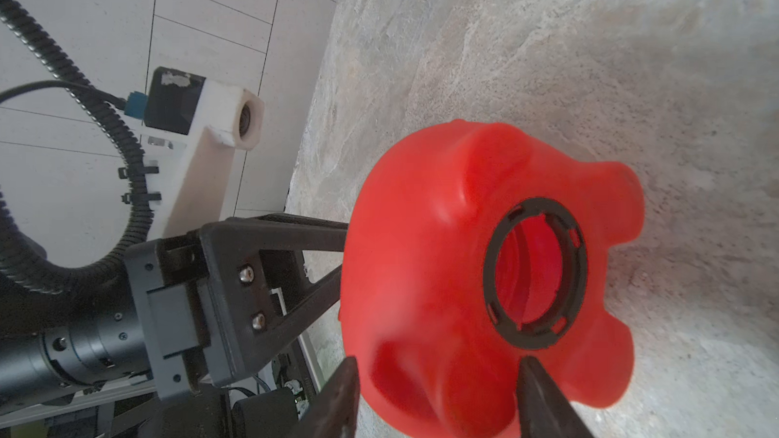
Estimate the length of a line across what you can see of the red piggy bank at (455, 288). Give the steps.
Actual span ~ 9.1 cm
Edges: (341, 280), (602, 299)
Apparent span = sqrt((602 - 341)**2 + (299 - 280)**2) = 262 px
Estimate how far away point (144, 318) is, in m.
0.138
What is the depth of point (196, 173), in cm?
18.4
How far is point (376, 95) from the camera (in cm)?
31.8
